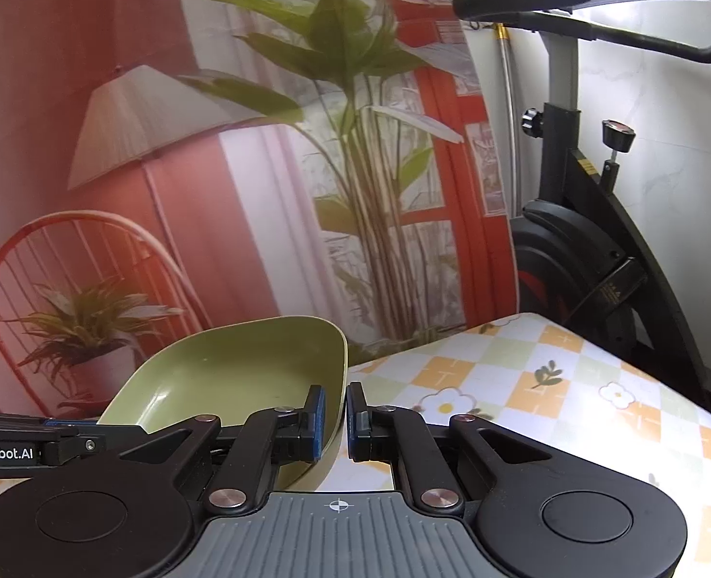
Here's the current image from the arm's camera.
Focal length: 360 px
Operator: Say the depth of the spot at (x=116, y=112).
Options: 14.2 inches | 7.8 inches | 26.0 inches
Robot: 14.2 inches
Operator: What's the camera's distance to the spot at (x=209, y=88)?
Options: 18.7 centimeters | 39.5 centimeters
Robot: 39.5 centimeters
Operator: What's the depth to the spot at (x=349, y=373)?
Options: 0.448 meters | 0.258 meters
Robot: 0.448 meters
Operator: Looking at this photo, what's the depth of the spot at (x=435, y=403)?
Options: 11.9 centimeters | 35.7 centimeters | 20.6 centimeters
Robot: 35.7 centimeters
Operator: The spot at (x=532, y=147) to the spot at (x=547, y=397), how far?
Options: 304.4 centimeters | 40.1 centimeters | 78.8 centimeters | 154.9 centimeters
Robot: 78.8 centimeters
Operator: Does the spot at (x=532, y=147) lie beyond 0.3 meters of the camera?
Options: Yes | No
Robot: Yes
